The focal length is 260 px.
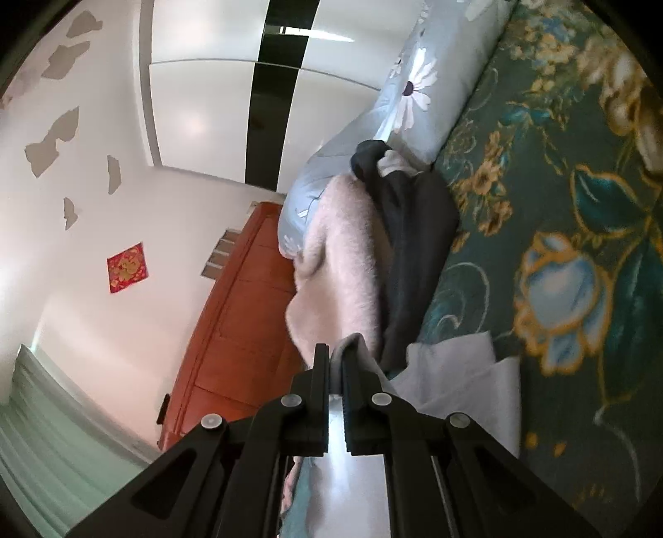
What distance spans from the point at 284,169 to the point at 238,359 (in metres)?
1.423

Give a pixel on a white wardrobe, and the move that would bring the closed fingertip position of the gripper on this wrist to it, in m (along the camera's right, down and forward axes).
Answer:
(216, 103), offset (-0.828, -1.338, 1.226)

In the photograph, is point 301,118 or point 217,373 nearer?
point 217,373

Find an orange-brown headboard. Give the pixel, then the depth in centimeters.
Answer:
(240,323), 128.8 centimeters

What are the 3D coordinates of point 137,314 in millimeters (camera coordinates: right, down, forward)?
(-1260, 201, 1305)

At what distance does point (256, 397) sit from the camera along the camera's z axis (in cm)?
111.1

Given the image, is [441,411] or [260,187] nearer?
[441,411]

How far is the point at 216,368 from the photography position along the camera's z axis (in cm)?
113.6

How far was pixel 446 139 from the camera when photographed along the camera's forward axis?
289mm

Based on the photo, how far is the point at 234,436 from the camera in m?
0.064

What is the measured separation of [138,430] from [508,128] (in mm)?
1816

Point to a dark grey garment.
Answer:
[410, 248]

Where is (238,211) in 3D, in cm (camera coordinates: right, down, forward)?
(-72.8, -57.7, 187.0)

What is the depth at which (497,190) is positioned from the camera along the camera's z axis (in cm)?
17.2

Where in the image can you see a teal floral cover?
[559,206]

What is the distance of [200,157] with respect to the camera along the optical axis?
181.5cm

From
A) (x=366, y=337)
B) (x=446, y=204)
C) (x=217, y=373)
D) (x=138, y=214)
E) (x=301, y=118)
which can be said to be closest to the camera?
(x=446, y=204)

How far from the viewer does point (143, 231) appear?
158.7 centimetres

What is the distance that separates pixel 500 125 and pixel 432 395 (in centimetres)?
25.3

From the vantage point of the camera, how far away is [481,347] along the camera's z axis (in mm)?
143

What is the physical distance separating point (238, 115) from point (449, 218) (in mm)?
1832
